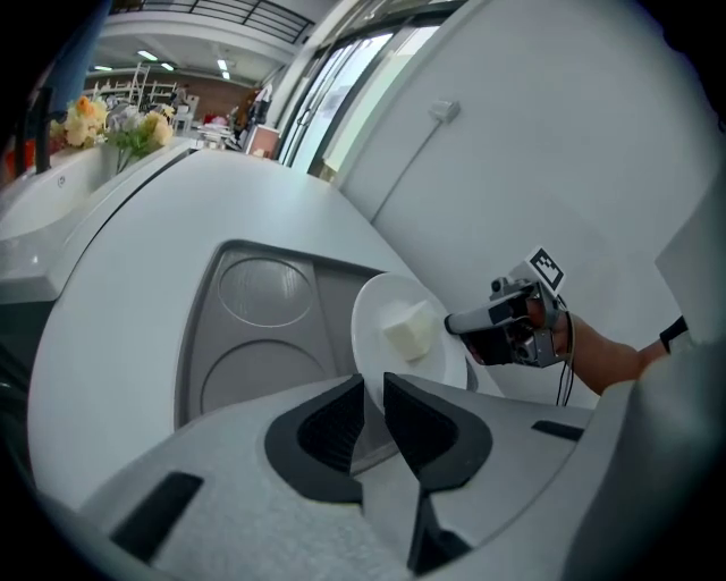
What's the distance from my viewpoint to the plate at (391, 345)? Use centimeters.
14.8 centimeters
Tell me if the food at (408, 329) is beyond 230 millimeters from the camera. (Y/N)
N
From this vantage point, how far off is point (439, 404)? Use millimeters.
66 millimeters
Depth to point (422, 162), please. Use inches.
20.7 inches
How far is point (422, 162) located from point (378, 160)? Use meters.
0.226 meters
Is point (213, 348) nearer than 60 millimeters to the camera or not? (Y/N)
N
